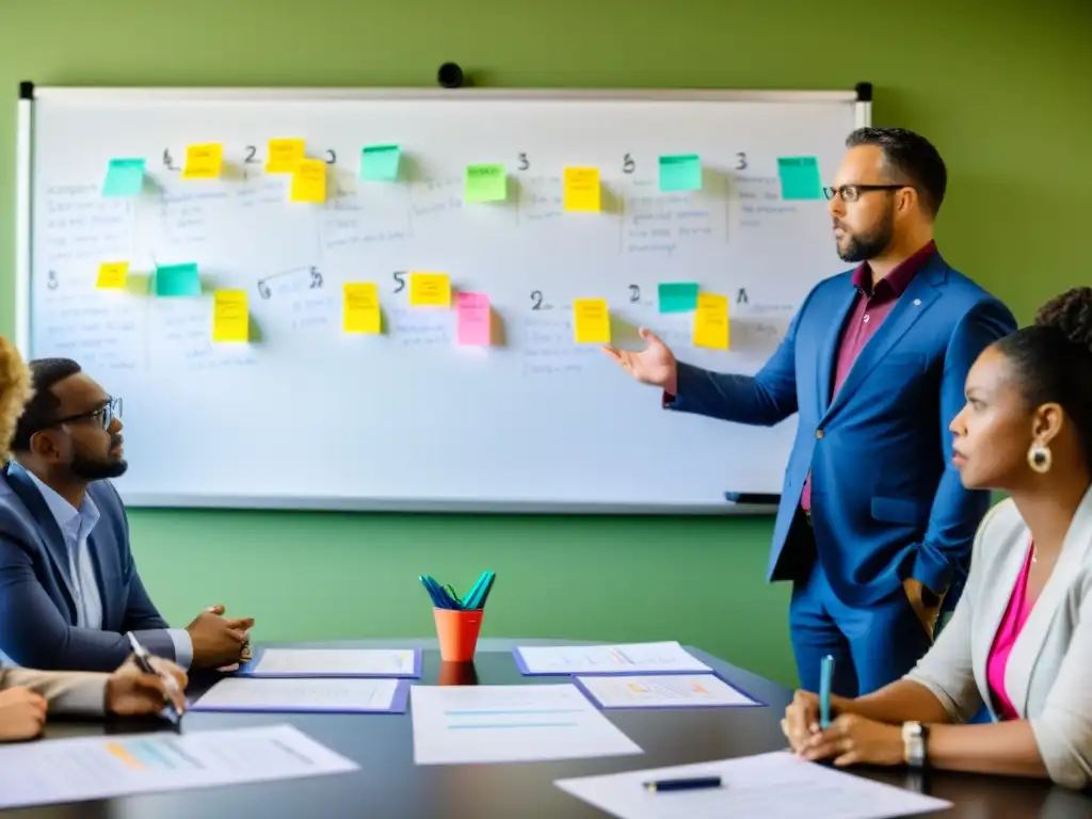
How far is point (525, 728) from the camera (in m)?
1.23
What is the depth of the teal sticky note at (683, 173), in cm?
279.1
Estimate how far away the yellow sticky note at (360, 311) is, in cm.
279.5
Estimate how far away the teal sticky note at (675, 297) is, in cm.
278.9
